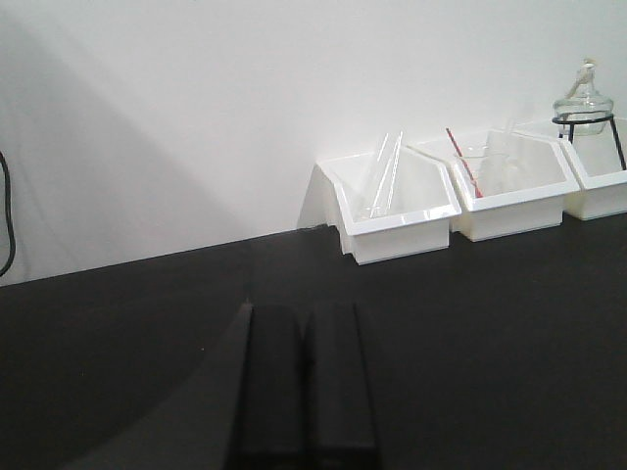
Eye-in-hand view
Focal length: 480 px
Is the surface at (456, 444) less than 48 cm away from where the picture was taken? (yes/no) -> yes
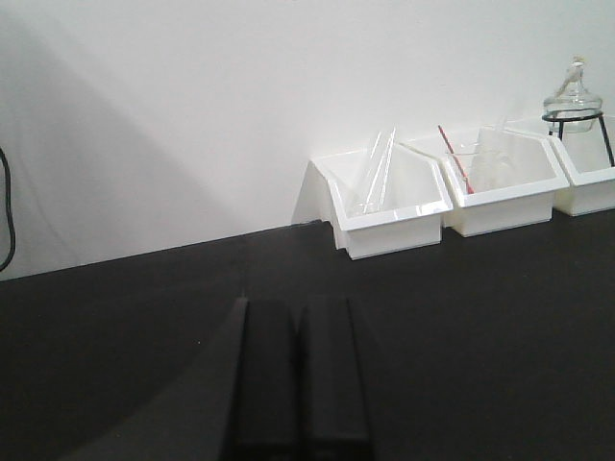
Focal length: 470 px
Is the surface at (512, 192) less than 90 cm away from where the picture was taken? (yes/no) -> yes
